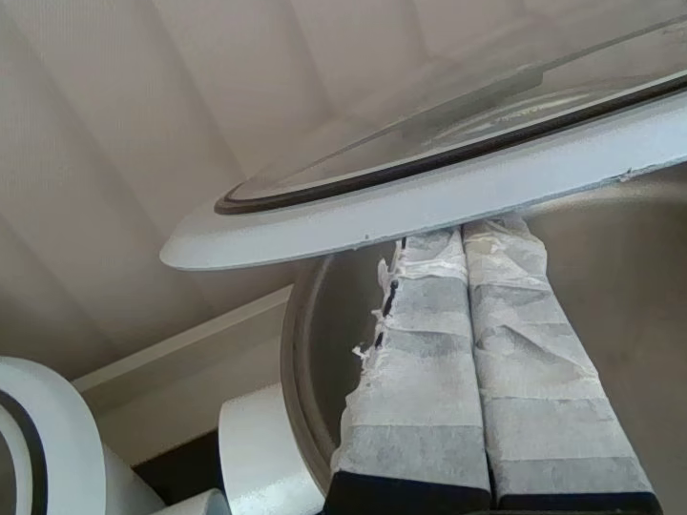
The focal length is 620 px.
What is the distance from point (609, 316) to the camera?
1.164 feet

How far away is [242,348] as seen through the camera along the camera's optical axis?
47.6 cm

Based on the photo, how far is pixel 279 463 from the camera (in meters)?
0.285

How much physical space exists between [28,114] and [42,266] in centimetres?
10.9

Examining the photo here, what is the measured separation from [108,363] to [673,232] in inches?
16.37

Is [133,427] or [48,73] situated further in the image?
[133,427]

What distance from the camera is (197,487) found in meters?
0.401

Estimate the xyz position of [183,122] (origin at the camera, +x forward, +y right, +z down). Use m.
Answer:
(0.404, -0.100, -0.086)

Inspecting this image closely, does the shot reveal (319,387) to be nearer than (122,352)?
Yes

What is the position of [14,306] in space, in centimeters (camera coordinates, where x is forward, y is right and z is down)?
(45.3, -22.5, 3.4)

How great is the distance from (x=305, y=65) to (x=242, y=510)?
0.868 feet

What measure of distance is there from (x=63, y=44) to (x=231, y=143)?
0.111 meters

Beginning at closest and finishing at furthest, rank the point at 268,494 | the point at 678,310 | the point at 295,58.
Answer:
the point at 268,494 → the point at 678,310 → the point at 295,58

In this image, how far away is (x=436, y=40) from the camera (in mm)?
407

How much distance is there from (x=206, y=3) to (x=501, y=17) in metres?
0.191

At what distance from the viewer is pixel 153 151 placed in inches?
16.16

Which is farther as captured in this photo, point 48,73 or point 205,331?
point 205,331

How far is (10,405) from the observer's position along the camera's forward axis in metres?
0.324

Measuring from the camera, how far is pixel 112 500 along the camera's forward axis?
0.902 ft

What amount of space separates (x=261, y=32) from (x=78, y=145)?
133 millimetres

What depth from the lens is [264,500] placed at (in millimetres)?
278

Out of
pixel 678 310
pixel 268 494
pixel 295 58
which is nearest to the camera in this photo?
pixel 268 494

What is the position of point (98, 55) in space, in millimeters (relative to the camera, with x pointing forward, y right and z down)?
(369, -139, -116)
